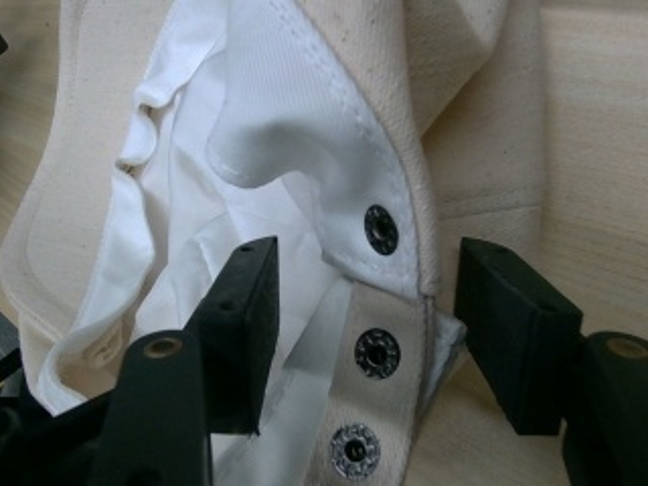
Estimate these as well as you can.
What's the difference between how far point (x=598, y=306) is and how far point (x=227, y=422) is from the camera? Answer in cm. 4.6cm
What's the difference between how far point (x=82, y=96) is and how far point (x=454, y=408) is from the camera? Answer in cm. 12.4cm
What's the difference between how far point (x=195, y=63) is and how far point (x=440, y=355) is from the camera? Answer in cm. 13.6cm
What distance is point (x=59, y=167) from the camera at? Answer in cm. 26.7cm
I need the actual distance from point (x=227, y=422) to point (x=598, y=306), not the on-screen one. Answer in cm. 10.4cm
Please estimate how far point (x=440, y=355) lies from point (x=59, y=167). Answer in cm. 27.0cm
